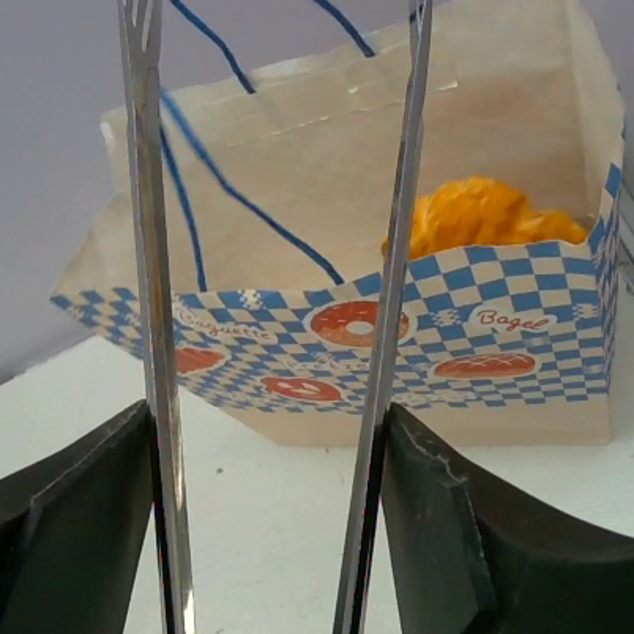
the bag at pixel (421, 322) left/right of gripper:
right
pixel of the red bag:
not visible
